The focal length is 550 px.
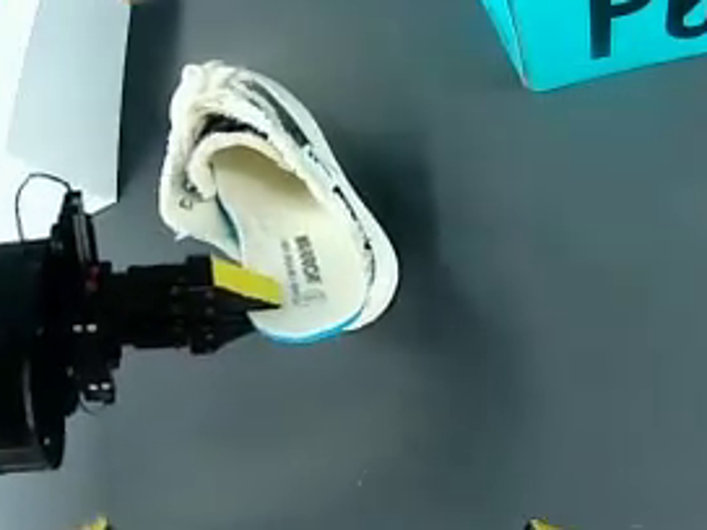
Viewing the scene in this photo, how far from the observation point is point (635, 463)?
0.286m

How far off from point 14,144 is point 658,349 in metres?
0.506

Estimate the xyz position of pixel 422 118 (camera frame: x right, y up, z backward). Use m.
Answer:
(0.052, 0.111, -0.399)

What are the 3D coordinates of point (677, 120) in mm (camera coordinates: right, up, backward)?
(224, 108, -326)

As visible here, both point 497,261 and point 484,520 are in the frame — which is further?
point 497,261

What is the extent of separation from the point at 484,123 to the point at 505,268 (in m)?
0.109

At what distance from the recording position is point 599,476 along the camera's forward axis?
0.960 feet

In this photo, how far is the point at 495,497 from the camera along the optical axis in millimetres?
313

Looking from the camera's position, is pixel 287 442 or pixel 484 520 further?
pixel 287 442

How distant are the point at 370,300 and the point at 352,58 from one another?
0.244 m

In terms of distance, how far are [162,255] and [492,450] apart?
31.7 centimetres

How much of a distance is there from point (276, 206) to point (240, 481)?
208mm

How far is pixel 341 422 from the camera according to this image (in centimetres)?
36.4

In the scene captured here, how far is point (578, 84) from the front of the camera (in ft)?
1.179

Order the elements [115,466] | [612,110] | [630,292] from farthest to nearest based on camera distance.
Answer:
1. [115,466]
2. [612,110]
3. [630,292]

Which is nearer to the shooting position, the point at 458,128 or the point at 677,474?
the point at 677,474

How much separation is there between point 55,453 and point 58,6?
0.485m

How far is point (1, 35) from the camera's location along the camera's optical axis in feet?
1.833

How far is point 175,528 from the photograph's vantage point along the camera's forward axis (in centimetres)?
39.2

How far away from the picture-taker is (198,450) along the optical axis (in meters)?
0.401

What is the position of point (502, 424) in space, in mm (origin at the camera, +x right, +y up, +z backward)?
(94, -97, -323)

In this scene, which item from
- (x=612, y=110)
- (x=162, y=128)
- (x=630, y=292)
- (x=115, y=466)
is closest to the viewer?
(x=630, y=292)

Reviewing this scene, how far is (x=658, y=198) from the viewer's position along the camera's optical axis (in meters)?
0.320
